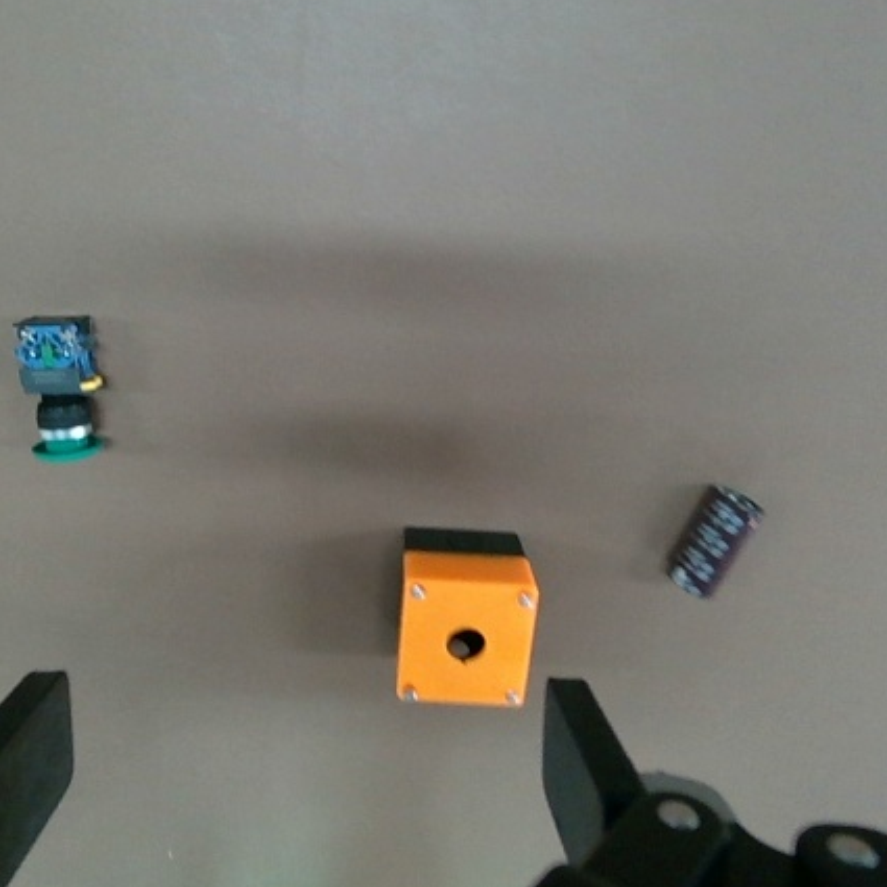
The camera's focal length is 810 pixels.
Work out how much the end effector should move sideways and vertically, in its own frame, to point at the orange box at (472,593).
right 2.7 in, down 2.9 in
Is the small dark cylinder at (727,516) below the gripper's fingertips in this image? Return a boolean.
false
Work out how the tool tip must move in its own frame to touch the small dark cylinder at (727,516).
right 8.6 in, down 1.5 in, forward 11.5 in
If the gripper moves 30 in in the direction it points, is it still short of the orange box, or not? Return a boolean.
false
